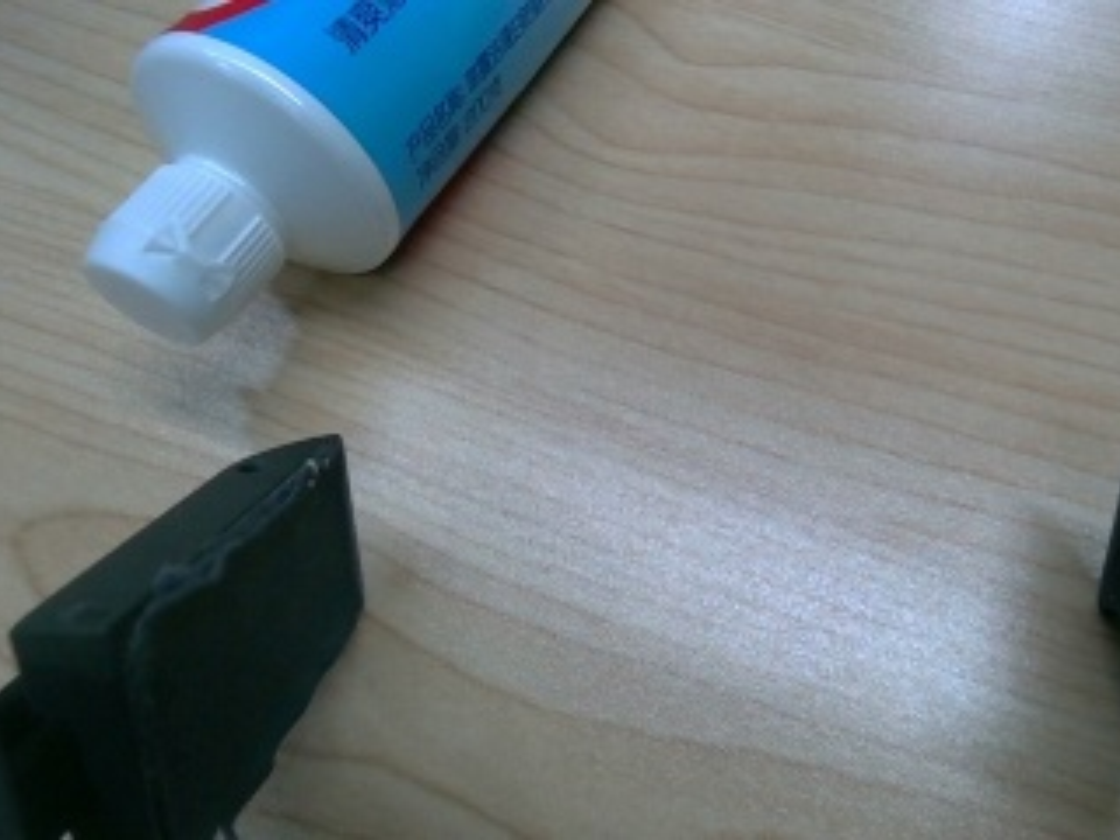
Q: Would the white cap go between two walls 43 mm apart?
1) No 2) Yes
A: 2
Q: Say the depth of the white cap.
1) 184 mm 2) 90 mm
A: 2
